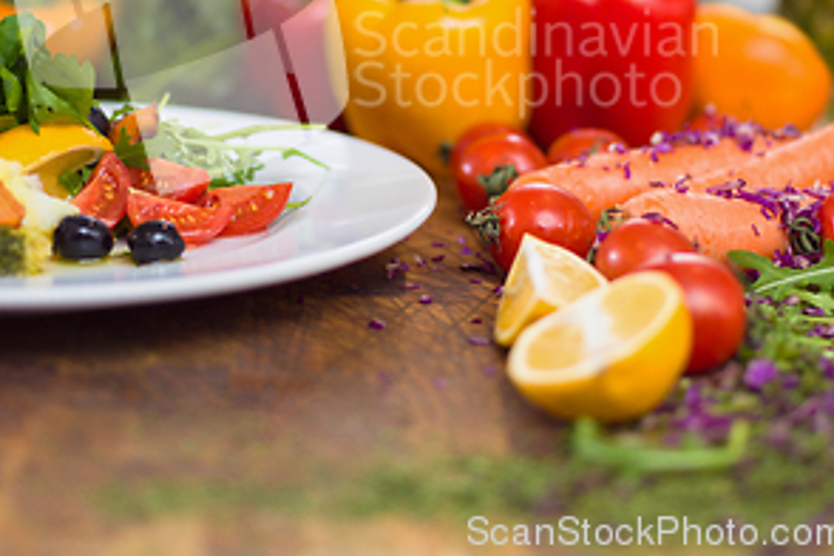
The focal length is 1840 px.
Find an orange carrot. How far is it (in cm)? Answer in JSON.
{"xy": [645, 171], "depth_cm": 77.9}
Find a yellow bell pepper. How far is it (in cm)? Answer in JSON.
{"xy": [438, 43], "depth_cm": 86.9}
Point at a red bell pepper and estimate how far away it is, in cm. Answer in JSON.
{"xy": [608, 46], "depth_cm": 88.1}
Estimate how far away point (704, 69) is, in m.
0.908
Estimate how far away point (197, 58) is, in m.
0.879
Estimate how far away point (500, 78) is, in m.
0.881
